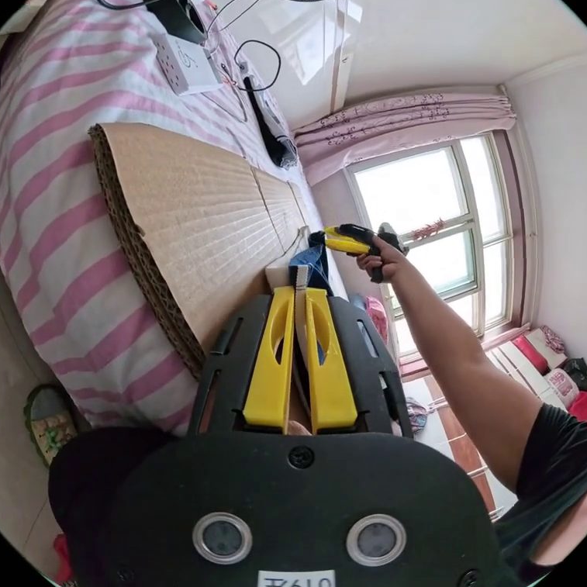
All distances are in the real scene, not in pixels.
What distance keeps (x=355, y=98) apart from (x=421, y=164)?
1.592m

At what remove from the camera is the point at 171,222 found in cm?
22.0

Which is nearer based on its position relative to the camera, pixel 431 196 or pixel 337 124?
pixel 337 124

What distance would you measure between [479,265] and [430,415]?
2983 millimetres

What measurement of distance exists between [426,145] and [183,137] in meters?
4.101

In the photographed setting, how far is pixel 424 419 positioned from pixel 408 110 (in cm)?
501.1

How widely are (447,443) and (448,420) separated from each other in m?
0.454

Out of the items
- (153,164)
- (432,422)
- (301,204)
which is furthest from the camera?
(432,422)

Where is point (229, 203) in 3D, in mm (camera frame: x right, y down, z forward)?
(-117, -164, 370)

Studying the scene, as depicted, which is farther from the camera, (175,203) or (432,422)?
(432,422)

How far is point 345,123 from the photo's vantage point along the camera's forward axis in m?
2.571

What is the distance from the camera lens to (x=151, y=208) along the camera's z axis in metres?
0.193

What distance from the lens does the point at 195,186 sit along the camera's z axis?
10.87 inches

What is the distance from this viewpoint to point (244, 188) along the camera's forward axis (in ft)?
1.507

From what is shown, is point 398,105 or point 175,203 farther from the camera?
point 398,105

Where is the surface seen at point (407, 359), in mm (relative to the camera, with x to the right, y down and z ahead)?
(2751, 1601, 4736)

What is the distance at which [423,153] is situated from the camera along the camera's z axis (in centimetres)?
284.1

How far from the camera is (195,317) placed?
0.733ft

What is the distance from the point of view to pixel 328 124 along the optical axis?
2.616 meters

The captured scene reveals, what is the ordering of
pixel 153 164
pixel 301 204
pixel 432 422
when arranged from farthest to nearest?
pixel 432 422
pixel 301 204
pixel 153 164

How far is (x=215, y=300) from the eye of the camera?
26.4cm

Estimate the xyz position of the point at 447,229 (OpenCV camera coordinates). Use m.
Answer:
(2.819, -1.144, 3.301)

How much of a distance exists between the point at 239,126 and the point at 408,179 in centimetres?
355.4
